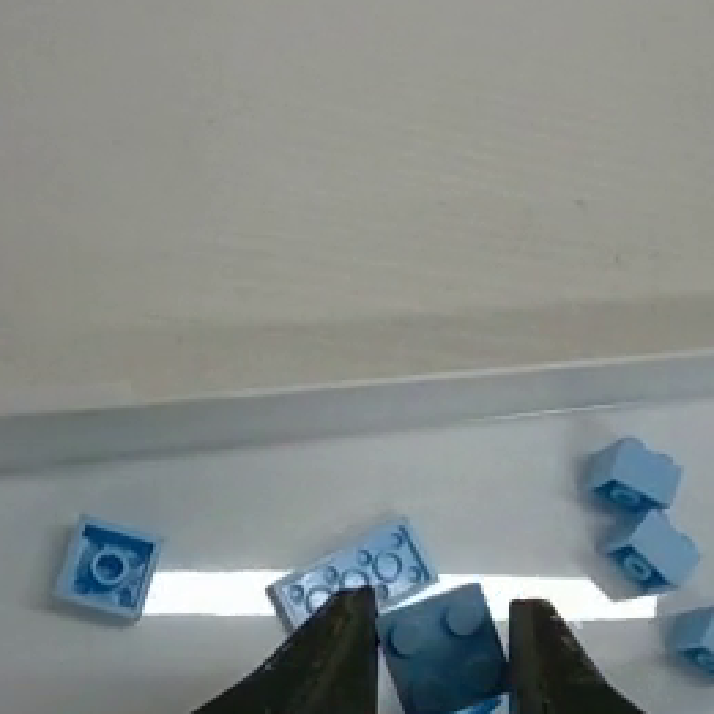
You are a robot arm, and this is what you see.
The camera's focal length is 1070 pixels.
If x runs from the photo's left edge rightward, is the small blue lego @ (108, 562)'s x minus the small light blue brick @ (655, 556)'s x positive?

no

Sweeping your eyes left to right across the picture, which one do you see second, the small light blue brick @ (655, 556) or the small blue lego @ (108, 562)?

the small light blue brick

